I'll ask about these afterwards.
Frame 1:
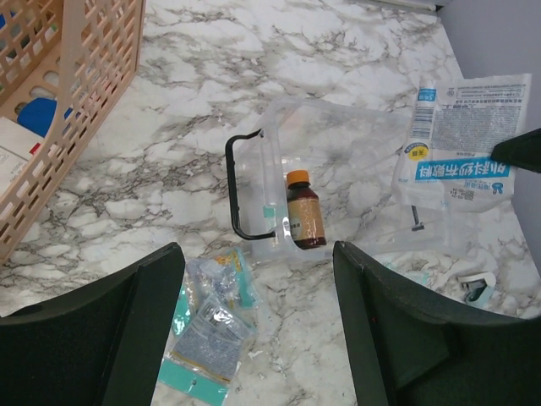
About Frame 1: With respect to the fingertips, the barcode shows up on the right side of the frame.
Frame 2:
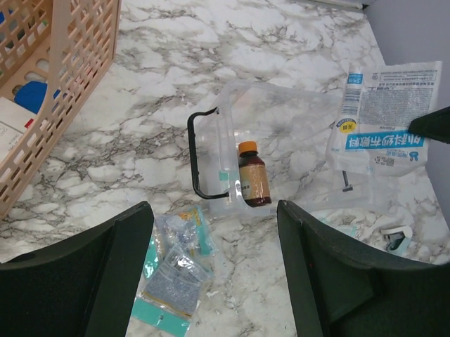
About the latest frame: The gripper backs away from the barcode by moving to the left.
